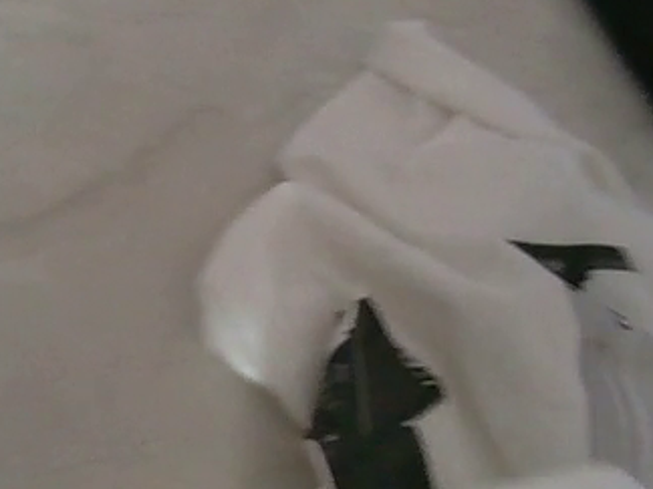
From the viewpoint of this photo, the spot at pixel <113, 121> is 36.6 cm away.
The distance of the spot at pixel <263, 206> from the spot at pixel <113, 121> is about 9.4 cm.
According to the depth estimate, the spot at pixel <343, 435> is 27.2 cm from the camera.
